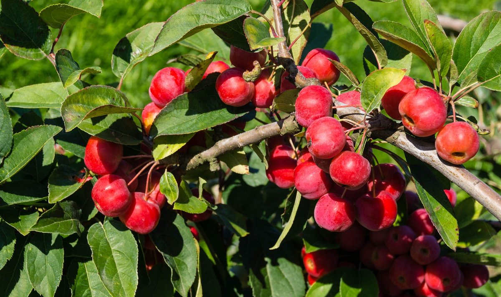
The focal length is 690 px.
the red crabapple at <423, 112> width	3.2 cm
which farther the green leaf at <195, 112> or the red crabapple at <423, 112>	The green leaf
